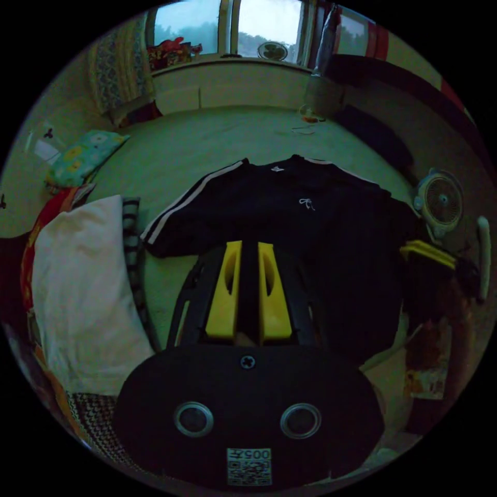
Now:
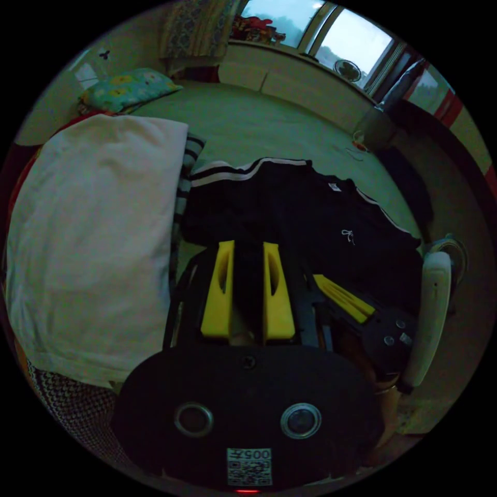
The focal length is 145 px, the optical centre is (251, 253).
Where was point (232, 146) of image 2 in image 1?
[169, 184]
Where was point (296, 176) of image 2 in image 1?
[223, 188]
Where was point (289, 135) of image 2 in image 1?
[225, 144]
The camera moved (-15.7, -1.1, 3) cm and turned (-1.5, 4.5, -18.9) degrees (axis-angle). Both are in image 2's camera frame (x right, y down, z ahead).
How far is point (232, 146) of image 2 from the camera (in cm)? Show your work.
In image 1: (169, 184)
Lens distortion: too large to triangulate
Depth by eye ≈ 35.7 cm
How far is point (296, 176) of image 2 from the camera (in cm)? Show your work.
In image 1: (223, 188)
Lens distortion: too large to triangulate
Depth by eye ≈ 33.4 cm
